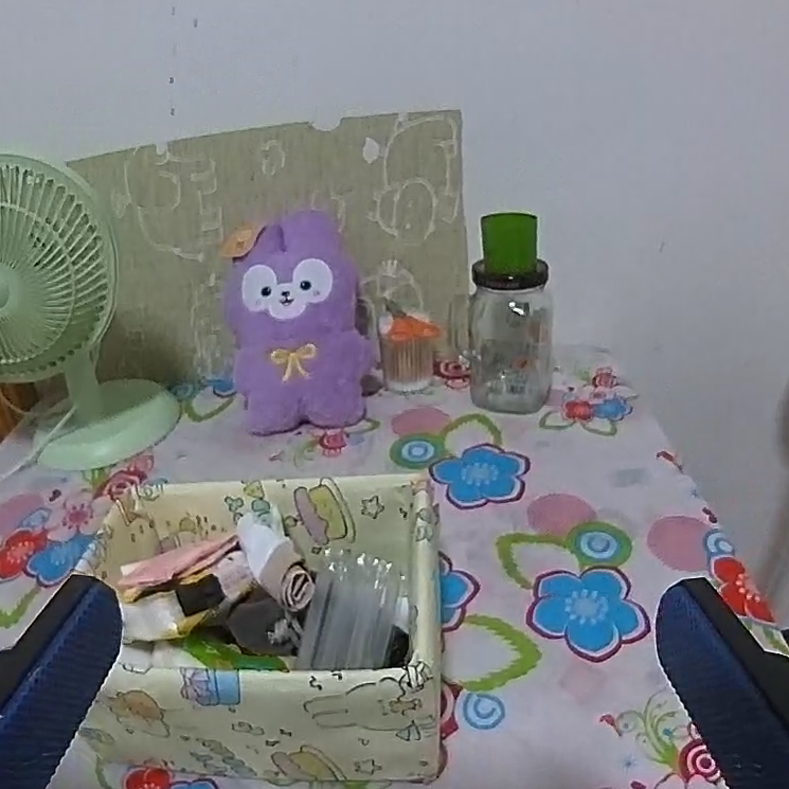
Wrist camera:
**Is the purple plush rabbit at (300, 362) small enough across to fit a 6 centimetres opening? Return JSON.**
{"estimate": false}

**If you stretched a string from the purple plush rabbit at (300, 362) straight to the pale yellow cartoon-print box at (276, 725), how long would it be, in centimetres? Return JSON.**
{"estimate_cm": 39.0}

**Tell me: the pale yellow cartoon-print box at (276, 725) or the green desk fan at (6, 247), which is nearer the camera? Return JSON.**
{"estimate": "pale yellow cartoon-print box"}

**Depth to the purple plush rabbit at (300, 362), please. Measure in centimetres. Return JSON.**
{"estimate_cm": 61.3}

